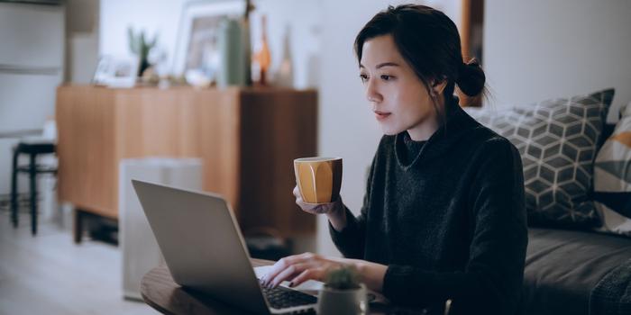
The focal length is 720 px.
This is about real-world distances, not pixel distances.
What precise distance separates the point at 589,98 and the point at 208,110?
6.92ft

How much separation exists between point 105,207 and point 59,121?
84 centimetres

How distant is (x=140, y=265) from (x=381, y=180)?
204 cm

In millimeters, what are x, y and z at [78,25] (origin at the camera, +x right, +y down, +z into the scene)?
(-1903, -1062, 5773)

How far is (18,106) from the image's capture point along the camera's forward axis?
5855mm

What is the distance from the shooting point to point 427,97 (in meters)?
1.26

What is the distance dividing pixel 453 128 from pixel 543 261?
0.70m

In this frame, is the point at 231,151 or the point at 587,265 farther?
the point at 231,151

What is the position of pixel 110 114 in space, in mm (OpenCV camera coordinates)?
(-1260, -263, 4410)

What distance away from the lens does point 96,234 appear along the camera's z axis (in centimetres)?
470

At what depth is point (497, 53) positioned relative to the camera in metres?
2.69

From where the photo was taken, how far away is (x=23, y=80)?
5805mm

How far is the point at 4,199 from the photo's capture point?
5957 millimetres

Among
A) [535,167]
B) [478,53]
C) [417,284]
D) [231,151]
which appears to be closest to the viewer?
[417,284]

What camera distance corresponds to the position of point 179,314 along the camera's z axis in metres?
1.06

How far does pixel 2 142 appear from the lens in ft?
19.2

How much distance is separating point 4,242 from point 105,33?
1.74m

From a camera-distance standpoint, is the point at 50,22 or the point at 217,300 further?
the point at 50,22

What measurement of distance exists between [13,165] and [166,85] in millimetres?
1516

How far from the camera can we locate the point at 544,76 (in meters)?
2.54

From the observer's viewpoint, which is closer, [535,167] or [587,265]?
[587,265]

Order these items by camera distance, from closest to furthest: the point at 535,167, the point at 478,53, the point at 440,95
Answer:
the point at 440,95 → the point at 535,167 → the point at 478,53

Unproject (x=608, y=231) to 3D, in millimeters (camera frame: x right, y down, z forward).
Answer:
(819, 208, 2004)
